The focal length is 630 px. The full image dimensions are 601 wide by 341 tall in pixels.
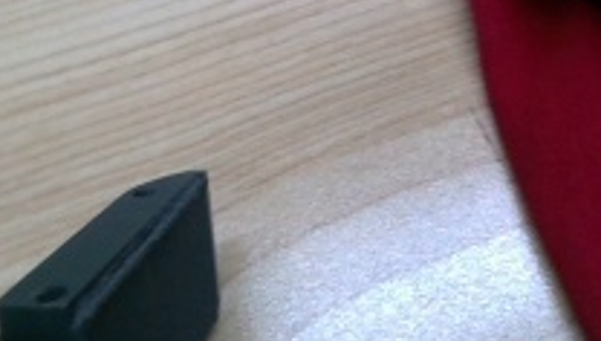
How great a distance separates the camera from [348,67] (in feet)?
0.396

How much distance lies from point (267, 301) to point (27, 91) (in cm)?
6.4

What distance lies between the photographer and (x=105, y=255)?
0.231 feet

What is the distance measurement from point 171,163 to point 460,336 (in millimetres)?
58

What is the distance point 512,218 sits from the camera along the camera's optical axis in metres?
0.098

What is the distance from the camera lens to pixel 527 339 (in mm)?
90

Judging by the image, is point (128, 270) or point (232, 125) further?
point (232, 125)

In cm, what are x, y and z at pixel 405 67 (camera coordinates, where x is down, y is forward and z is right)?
(-2.0, 11.9, 2.0)

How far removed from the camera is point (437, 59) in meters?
0.119

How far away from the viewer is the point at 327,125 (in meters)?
0.115

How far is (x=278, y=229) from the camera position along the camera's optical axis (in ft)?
0.348

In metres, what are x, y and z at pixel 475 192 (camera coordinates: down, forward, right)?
(0.004, 0.104, 0.030)

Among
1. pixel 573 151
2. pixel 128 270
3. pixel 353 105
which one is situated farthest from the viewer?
pixel 353 105

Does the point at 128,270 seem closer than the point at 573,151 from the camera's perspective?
Yes

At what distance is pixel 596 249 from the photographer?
3.36 inches

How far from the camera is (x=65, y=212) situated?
114mm

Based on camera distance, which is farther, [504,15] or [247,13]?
[247,13]

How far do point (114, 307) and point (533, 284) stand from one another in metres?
0.061

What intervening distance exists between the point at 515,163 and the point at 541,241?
0.014 m

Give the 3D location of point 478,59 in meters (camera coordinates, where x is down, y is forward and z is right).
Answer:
(-0.021, 0.113, 0.033)

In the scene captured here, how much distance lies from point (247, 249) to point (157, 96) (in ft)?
0.121

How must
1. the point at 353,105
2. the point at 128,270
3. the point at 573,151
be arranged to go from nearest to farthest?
the point at 128,270
the point at 573,151
the point at 353,105

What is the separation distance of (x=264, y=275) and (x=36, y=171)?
4.6cm
